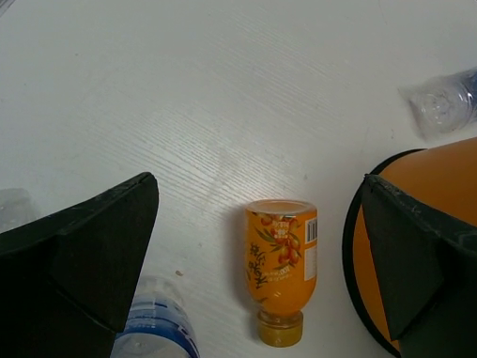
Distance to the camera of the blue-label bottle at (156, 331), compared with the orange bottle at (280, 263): closer.
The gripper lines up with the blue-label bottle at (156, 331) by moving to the left.
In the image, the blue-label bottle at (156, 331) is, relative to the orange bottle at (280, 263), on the left.
